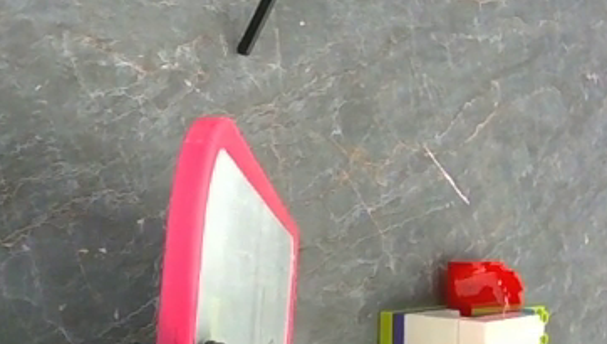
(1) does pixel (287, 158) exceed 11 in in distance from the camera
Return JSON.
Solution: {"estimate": true}
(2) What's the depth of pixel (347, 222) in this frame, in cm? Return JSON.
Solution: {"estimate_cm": 47.2}
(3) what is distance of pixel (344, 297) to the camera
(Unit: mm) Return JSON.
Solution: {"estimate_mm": 465}
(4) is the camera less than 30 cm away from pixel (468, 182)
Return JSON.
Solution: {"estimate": false}
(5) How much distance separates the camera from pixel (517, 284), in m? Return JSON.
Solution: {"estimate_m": 0.554}
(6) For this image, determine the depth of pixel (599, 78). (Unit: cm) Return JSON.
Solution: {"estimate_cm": 74.6}
